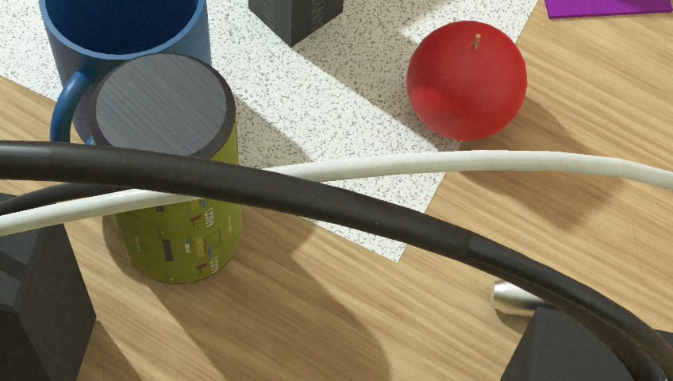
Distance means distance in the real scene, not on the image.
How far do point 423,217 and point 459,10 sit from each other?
41.6cm

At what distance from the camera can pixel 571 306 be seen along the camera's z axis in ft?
1.130

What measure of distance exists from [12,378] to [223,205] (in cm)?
12.7

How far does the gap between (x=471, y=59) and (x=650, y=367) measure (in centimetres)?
22.6

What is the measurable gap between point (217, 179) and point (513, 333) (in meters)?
0.353

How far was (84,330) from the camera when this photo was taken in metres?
0.550

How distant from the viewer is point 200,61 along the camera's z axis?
508 millimetres

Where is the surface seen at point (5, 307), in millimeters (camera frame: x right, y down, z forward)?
(-132, 47, 439)

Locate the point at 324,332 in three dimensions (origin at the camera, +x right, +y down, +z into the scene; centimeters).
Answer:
(-0.6, 7.4, 57.4)

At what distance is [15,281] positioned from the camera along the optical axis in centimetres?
44.3

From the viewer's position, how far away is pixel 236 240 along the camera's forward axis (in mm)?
581

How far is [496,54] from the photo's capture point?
1.943 feet

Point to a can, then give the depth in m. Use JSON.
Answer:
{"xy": [177, 124], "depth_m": 0.488}

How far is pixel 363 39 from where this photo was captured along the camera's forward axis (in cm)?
66.9

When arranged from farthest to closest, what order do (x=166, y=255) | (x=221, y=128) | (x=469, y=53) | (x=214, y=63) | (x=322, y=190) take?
1. (x=214, y=63)
2. (x=469, y=53)
3. (x=166, y=255)
4. (x=221, y=128)
5. (x=322, y=190)

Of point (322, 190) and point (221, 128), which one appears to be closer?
point (322, 190)

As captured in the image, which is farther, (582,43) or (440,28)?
(582,43)

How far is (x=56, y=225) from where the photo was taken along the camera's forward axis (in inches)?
18.54
